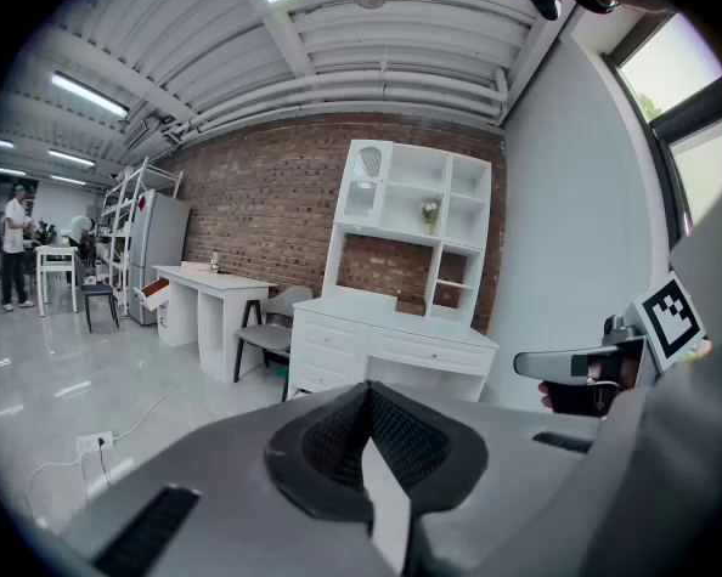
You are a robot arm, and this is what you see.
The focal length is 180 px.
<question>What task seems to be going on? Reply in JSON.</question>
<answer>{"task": "holding a thin white item in the gripper", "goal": "unclear"}</answer>
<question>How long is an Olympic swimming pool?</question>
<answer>50 metres</answer>
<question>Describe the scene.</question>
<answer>A gripper holds a thin white item in a bright room with a shiny floor and exposed ceiling pipes. White furniture, including a hutch with a vase of flowers, stands along a brick wall near a grey chair and a fridge. A person in a white top stands in the background on the left.</answer>
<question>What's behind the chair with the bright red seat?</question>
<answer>The chair by the desks is grey, not bright red, and a brick wall is behind it.</answer>
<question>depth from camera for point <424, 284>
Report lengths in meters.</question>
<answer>Point <424, 284> sits about 1.41 metres away.</answer>
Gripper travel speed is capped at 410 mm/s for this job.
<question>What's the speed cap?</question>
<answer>410 mm/s</answer>
